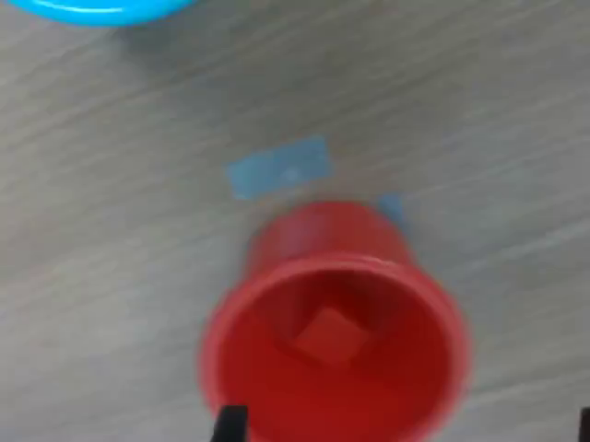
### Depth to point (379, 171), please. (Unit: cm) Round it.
around 25 cm

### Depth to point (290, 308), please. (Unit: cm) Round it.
around 27 cm

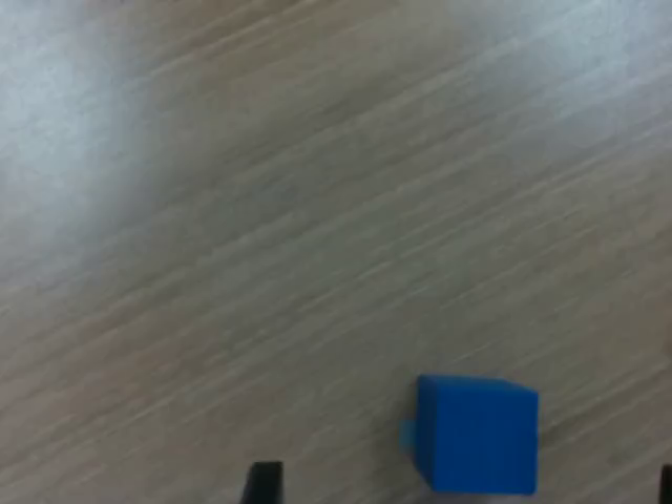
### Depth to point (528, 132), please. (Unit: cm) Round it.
around 19 cm

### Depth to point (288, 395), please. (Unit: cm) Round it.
around 18 cm

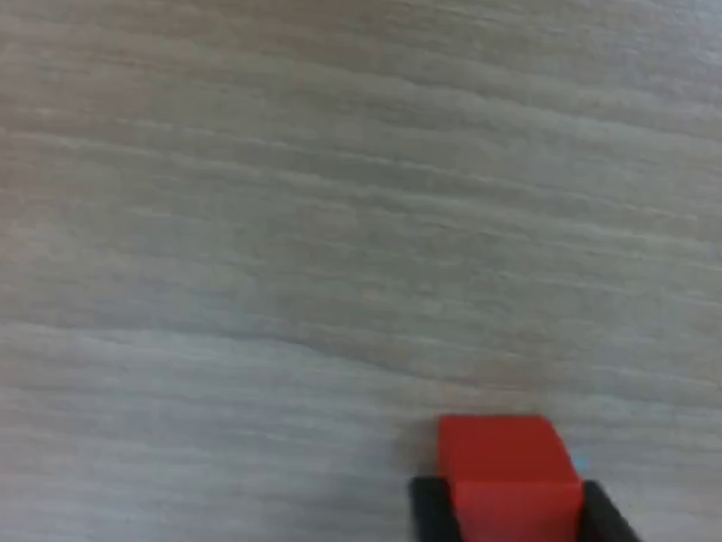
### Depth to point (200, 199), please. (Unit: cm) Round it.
around 15 cm

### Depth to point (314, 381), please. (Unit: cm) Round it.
around 16 cm

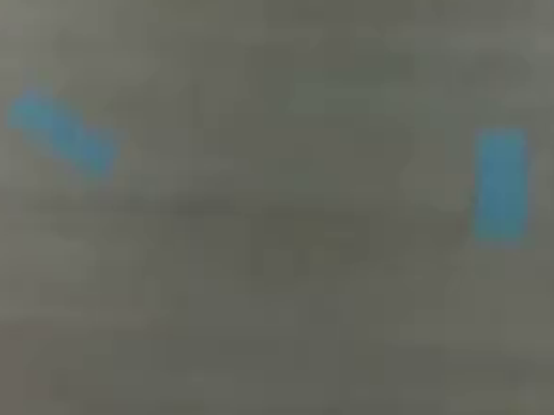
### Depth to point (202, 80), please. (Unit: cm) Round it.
around 23 cm

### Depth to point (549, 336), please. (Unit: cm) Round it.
around 25 cm

